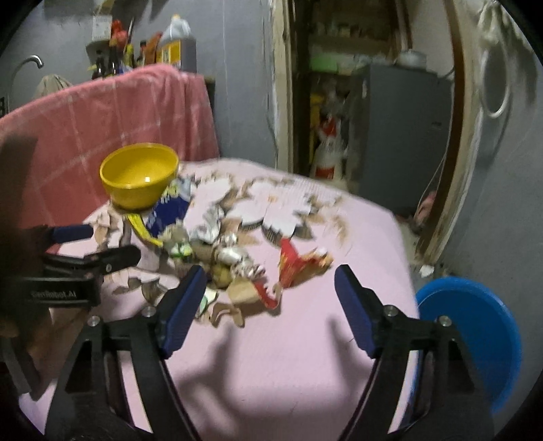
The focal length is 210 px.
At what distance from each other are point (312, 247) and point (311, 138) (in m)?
1.455

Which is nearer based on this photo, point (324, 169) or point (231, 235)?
point (231, 235)

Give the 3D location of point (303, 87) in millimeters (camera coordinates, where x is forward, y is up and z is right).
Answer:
(1236, 893, 246)

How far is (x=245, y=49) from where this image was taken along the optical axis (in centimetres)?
52.0

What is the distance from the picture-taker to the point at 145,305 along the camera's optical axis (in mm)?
158

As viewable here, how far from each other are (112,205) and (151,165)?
110 millimetres

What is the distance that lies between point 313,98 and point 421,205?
1.031m

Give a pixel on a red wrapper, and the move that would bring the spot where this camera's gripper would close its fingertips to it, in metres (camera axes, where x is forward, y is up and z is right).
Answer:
[295,265], offset (0.049, -0.006, 0.023)

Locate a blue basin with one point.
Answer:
[475, 339]

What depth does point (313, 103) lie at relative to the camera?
134.5 cm

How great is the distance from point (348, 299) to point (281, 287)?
0.340 feet

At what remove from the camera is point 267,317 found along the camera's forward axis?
0.163 meters

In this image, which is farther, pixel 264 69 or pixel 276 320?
pixel 264 69

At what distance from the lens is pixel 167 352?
0.058 metres

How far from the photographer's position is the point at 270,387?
0.359ft

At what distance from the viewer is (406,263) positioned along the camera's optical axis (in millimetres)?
215

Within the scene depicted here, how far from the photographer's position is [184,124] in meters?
0.487

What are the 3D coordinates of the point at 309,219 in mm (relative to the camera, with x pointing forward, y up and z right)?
(255, -4, 51)

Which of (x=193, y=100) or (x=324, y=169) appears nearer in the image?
(x=193, y=100)
